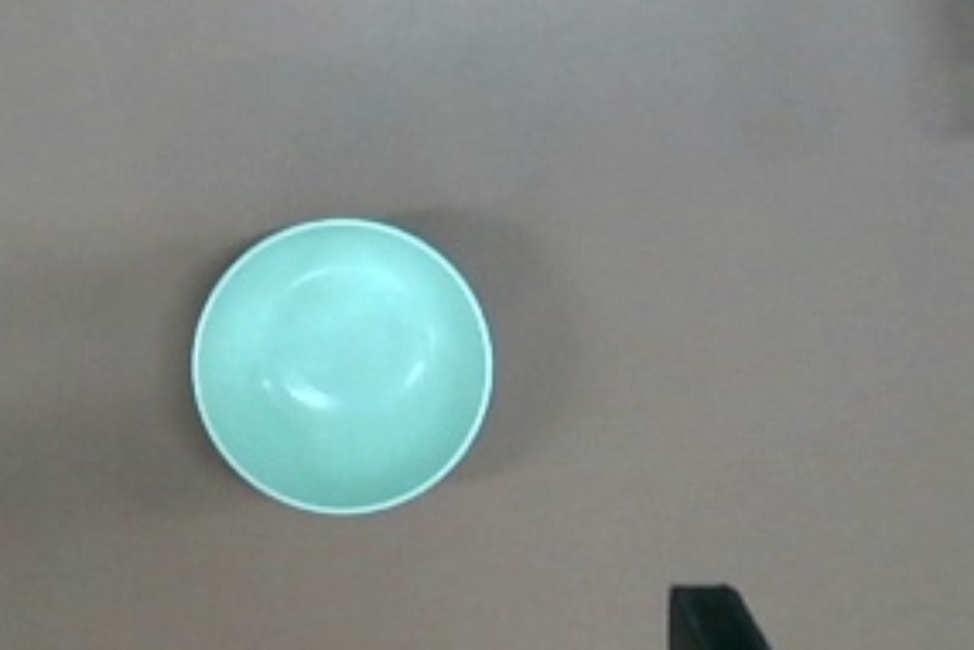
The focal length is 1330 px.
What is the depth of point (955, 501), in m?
0.63
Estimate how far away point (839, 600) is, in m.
0.64
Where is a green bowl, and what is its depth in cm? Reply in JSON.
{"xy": [340, 350], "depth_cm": 63.1}
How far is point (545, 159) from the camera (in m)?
0.63
